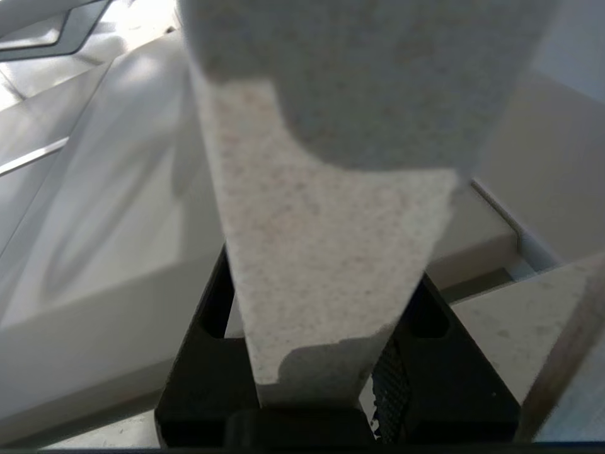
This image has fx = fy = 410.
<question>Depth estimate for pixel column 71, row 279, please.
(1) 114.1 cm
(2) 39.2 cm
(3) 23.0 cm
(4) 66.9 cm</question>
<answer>3</answer>
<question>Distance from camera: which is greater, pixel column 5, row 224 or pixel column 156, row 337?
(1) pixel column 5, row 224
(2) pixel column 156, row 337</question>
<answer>1</answer>
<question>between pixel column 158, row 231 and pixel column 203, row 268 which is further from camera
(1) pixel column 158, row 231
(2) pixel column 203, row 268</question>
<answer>1</answer>
